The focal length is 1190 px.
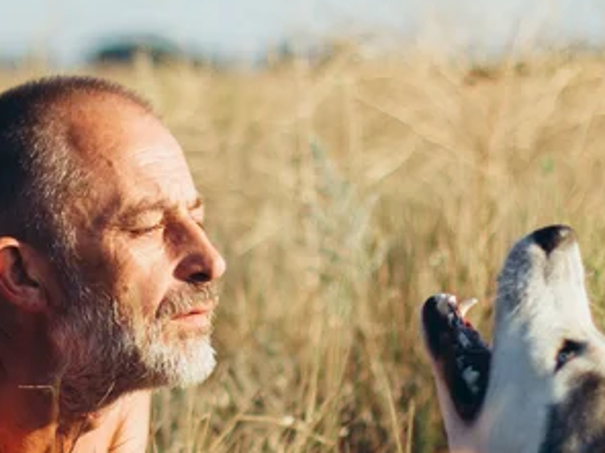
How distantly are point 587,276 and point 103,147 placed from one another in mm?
1768

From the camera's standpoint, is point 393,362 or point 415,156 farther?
point 415,156

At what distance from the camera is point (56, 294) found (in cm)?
302

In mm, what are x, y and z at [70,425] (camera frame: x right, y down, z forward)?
(-628, 540, 3175)

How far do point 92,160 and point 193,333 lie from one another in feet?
1.71

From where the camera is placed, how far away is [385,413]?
4386 millimetres

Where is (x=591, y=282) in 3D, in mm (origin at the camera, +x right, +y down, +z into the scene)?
(946, 187, 4016)

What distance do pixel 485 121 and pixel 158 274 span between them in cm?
340

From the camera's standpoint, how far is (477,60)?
250 inches

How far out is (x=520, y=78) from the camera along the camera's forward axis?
20.7 feet

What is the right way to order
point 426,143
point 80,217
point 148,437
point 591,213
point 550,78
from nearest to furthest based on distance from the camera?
point 80,217 < point 148,437 < point 591,213 < point 550,78 < point 426,143

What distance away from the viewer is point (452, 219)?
5104 mm

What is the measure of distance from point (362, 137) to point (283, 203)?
4.52ft

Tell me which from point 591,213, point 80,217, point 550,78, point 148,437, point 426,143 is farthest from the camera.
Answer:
point 426,143

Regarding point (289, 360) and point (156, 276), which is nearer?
point (156, 276)

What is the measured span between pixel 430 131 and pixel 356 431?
264 cm

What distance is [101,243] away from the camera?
301cm

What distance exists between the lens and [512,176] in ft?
19.0

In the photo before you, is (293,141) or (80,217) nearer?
(80,217)

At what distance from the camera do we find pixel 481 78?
6.31 meters

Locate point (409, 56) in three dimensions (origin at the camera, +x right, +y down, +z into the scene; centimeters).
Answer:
(60, -97, 692)

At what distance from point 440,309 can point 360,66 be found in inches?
160

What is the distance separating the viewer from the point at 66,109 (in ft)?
10.2
